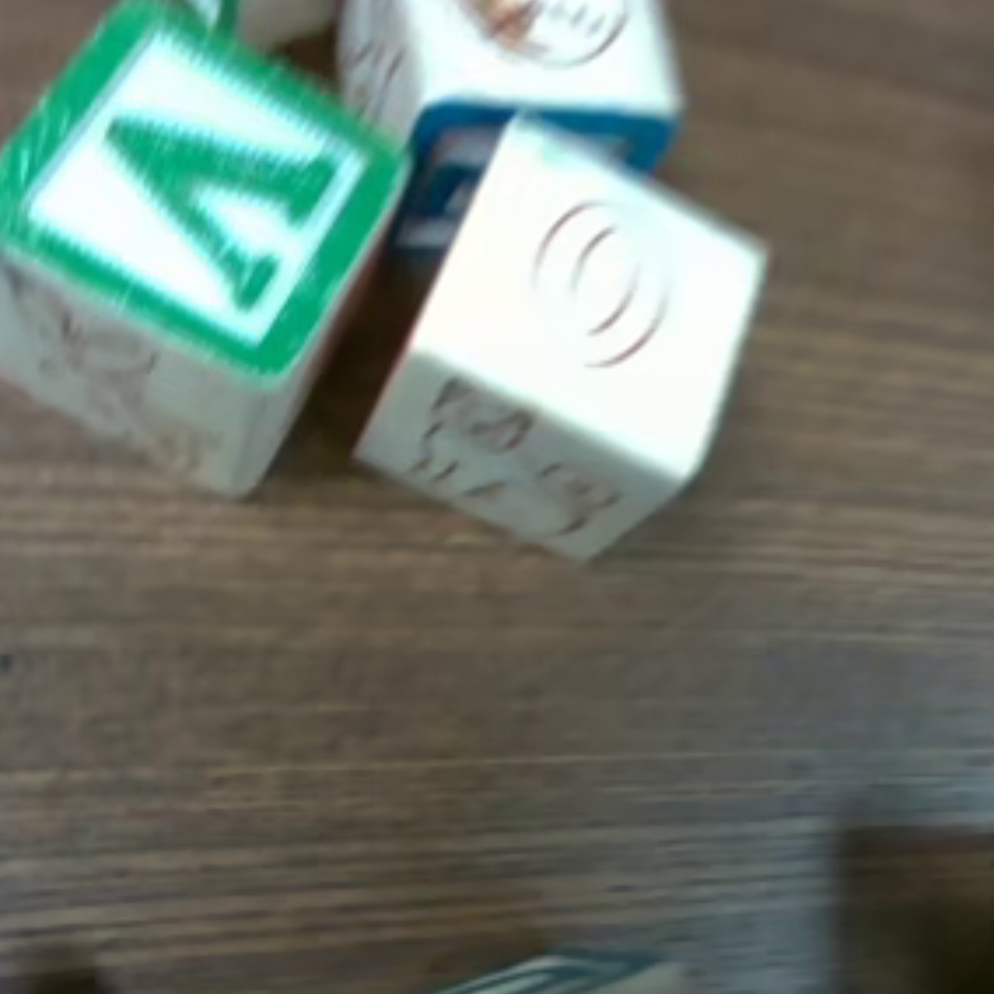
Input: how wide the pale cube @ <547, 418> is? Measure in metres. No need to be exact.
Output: 0.03
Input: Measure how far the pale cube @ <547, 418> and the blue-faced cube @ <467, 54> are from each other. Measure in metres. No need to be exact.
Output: 0.04
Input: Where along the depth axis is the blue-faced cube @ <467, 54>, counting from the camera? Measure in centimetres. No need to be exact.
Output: 12
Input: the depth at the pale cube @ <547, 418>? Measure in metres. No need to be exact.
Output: 0.11
